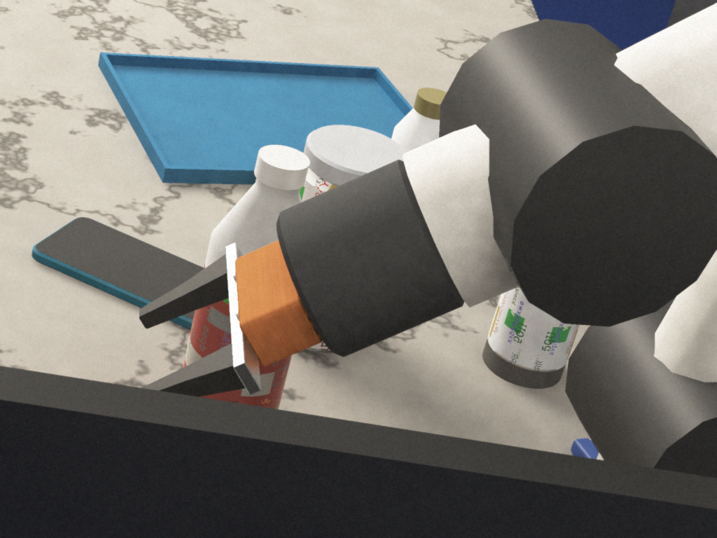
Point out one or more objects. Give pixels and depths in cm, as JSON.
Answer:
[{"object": "phone", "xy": [115, 263], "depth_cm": 116.6}]

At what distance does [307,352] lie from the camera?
3.733 feet

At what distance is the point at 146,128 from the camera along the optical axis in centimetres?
135.1

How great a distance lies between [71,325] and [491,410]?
292 mm

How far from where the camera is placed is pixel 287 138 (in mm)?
1419

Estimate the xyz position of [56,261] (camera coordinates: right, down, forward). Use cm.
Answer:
(-21.2, -0.5, 115.2)

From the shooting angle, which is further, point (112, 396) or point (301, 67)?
point (301, 67)

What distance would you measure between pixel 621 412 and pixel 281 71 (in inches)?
29.67

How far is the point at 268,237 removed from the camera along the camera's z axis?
941 millimetres

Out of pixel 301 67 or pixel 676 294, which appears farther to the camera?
pixel 301 67

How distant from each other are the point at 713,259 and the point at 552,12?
11.699ft

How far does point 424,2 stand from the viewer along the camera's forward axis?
5.915ft

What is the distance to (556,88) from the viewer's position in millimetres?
714

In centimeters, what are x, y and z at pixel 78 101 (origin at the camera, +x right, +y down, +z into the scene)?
(-23.8, -14.2, 139.4)

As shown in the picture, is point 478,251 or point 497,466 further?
point 478,251

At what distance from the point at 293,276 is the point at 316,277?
11 mm

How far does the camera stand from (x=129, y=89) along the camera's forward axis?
1431 mm

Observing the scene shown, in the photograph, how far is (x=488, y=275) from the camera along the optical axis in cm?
73.1
